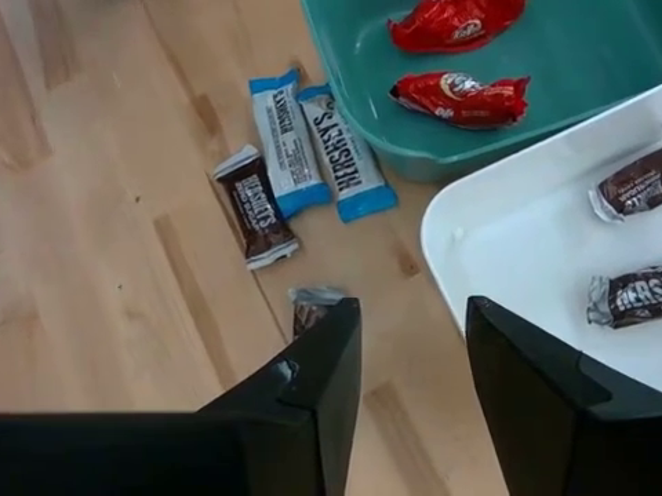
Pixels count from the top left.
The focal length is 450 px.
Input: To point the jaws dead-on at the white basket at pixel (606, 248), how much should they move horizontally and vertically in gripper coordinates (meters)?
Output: 0.110 m to the right, then 0.031 m down
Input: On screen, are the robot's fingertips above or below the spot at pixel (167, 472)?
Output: above
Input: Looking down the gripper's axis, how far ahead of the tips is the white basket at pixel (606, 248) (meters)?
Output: approx. 0.133 m
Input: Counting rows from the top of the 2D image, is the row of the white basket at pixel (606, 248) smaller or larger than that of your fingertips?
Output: smaller
